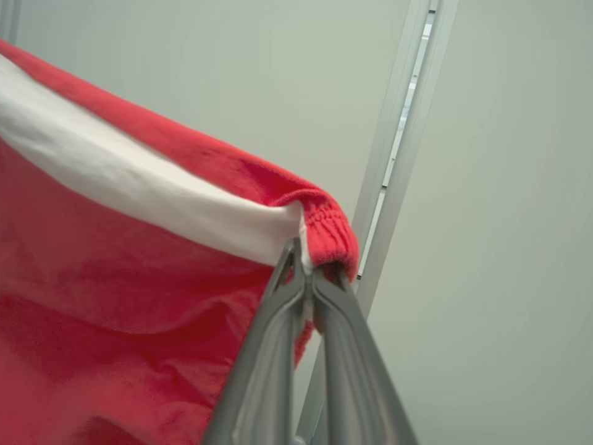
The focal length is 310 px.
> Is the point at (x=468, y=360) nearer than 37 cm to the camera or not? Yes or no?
no
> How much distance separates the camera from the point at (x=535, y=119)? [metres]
0.506 m
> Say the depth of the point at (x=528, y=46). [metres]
0.506 m
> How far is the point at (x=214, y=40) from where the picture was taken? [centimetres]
62.5 cm
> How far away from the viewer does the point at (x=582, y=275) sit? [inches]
19.6 in
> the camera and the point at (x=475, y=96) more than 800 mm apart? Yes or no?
no
